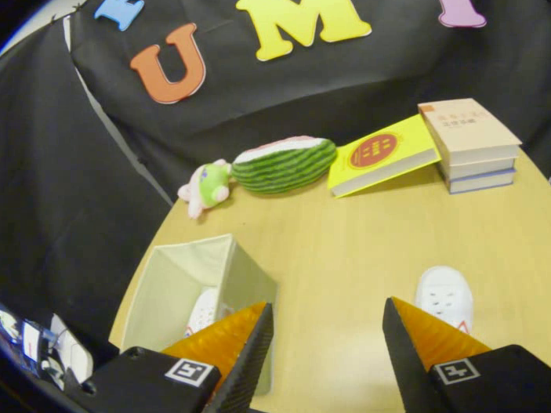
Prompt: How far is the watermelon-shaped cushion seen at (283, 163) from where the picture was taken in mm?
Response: 601

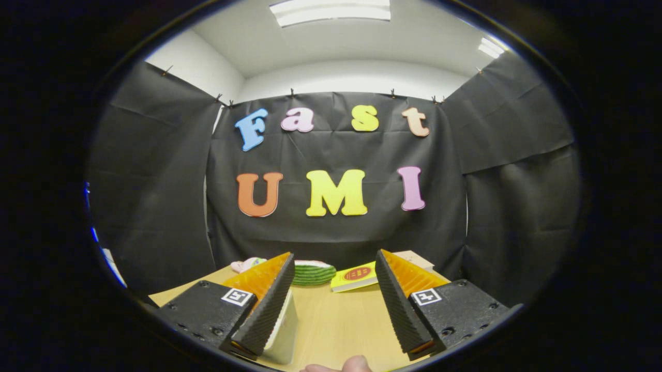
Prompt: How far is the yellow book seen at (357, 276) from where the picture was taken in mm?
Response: 633

